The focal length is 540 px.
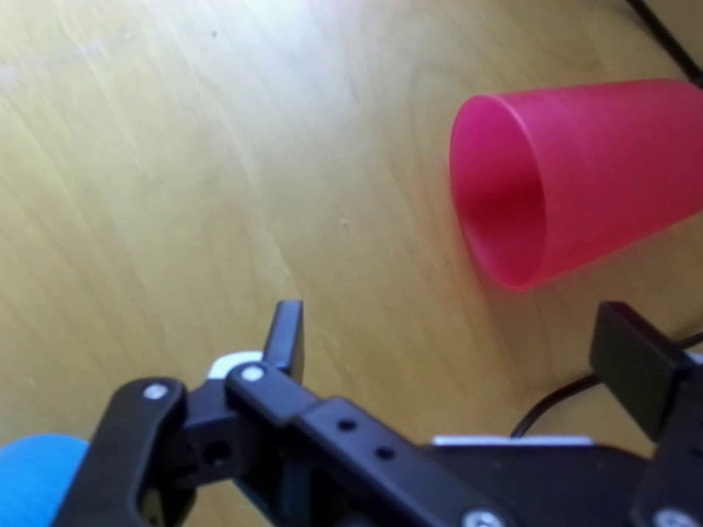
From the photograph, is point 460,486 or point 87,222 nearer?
point 460,486

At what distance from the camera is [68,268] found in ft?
0.77

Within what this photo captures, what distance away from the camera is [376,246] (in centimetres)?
24.2

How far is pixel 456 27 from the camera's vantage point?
253 millimetres

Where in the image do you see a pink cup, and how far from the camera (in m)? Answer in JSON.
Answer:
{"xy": [625, 160], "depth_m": 0.182}

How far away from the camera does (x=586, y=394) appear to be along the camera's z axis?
0.24m

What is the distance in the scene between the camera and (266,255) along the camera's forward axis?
9.44 inches

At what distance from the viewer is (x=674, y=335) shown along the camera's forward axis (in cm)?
24.4

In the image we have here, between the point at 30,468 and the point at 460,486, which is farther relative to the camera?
the point at 30,468

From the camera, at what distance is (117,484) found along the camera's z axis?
0.08 meters

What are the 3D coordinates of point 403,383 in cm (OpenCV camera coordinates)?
(2.3, 5.3, 23.7)

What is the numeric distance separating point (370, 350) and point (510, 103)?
117mm

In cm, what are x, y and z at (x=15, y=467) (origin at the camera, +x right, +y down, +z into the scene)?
(-12.4, 7.5, 19.6)

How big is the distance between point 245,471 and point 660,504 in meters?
0.08

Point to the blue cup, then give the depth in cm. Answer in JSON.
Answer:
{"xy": [11, 483], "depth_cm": 18.6}

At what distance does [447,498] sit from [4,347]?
229 mm

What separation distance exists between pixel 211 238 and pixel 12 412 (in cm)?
11.3

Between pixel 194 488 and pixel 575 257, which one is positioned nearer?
pixel 194 488

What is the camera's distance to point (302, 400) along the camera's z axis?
0.10 metres
